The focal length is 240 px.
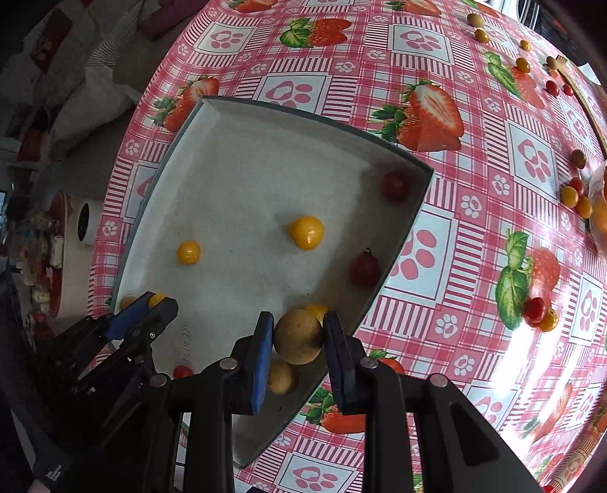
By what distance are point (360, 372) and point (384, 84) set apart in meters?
0.231

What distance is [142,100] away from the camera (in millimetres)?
182

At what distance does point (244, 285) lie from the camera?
0.604 feet

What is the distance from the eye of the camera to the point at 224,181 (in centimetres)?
19.9

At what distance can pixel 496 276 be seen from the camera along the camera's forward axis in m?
0.140

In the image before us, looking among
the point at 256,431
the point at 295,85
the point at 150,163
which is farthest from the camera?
the point at 150,163

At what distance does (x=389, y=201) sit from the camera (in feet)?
0.536

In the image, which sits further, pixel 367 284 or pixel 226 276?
pixel 226 276

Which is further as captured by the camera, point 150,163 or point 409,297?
point 150,163

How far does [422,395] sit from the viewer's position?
59mm

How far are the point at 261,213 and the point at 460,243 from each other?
0.159m

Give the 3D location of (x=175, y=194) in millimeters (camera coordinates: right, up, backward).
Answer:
(-130, 55, -213)

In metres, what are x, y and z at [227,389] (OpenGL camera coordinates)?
(-0.025, -0.046, -0.064)

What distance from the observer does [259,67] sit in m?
0.212

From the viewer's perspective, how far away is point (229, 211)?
194 millimetres

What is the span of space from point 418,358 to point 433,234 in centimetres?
9.6

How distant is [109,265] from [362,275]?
27.1cm

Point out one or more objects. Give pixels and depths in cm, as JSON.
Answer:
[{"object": "tan longan", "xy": [298, 336], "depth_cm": 10.5}, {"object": "shallow grey tray", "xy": [303, 113], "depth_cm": 15.3}]
